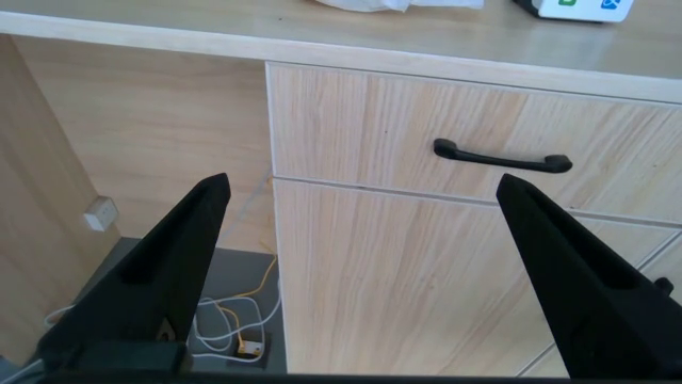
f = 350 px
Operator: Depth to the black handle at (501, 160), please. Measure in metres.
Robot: About 0.326 m.
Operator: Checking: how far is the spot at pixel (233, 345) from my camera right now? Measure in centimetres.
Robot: About 109.0 cm.
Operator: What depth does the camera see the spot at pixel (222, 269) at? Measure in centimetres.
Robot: About 125.5 cm.
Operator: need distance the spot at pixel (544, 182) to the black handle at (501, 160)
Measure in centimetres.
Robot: About 6.5 cm.
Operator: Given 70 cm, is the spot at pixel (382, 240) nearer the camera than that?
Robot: Yes.
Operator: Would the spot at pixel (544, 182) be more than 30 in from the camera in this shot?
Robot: No.
